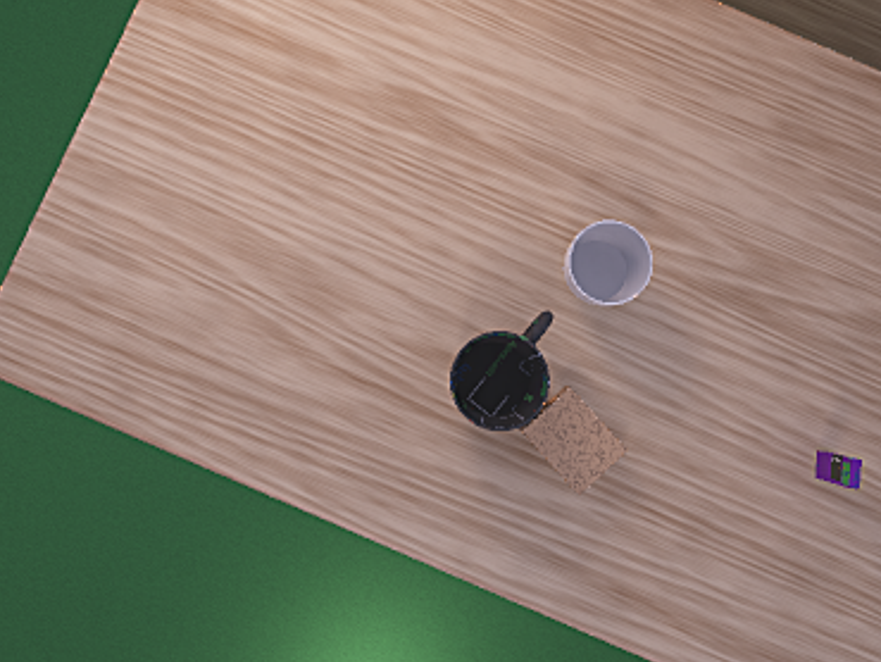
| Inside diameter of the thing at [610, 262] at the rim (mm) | 63 |
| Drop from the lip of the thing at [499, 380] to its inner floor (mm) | 76 |
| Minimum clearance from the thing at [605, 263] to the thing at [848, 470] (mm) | 206 |
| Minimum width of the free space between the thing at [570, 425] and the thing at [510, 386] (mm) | 11 |
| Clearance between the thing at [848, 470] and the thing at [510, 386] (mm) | 243 |
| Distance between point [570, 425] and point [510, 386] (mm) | 59 |
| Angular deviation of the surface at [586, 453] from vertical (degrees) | 90 |
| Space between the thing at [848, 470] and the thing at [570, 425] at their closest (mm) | 165 |
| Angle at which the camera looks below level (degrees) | 88 |
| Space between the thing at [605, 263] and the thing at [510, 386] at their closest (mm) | 26 |
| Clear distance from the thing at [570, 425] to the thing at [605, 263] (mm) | 69 |
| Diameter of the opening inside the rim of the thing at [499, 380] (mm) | 70 |
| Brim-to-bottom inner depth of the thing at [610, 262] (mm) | 55 |
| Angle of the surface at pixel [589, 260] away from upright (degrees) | 89 |
